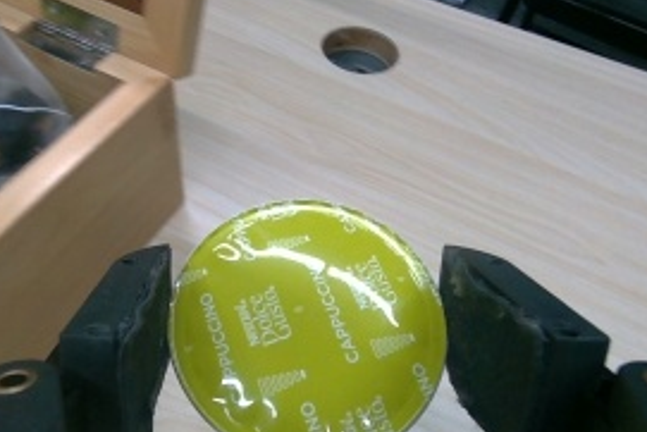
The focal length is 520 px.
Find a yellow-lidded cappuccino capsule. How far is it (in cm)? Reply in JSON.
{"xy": [306, 325], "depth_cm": 8.4}
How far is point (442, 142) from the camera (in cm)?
28.8
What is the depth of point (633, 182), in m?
0.279
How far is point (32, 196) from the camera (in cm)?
15.7
